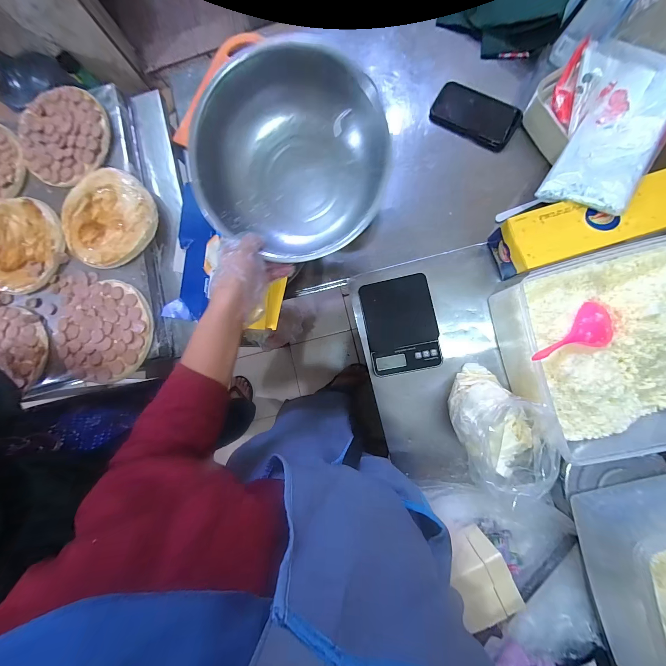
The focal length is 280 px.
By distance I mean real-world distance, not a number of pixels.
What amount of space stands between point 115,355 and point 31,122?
0.52m

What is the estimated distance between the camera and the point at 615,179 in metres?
0.44

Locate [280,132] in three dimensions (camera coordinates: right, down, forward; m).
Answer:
(-0.079, -0.299, 0.422)

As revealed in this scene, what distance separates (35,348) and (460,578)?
874mm

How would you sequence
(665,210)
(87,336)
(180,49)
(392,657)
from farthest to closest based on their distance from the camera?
(180,49), (87,336), (665,210), (392,657)

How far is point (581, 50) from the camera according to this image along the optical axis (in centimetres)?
49.4

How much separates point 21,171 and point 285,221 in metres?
0.61

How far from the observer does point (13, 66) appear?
98.7cm

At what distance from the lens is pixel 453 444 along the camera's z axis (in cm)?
51.7

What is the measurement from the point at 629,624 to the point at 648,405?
0.32m

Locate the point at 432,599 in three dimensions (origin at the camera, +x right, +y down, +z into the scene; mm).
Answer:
(85, 227, 241)

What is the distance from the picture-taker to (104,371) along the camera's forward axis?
538mm

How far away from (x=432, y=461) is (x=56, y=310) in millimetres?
814

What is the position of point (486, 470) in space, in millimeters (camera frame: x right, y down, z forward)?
(213, 190, 393)

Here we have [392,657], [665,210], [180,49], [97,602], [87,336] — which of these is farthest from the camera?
[180,49]

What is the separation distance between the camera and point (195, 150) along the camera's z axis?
369mm

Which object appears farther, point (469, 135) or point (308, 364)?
point (308, 364)

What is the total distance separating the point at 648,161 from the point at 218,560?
746 mm

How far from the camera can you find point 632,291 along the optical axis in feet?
1.42

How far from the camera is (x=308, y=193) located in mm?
451

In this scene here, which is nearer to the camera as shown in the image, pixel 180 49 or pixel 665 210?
pixel 665 210

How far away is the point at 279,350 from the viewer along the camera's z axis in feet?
4.25

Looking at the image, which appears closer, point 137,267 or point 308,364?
point 137,267
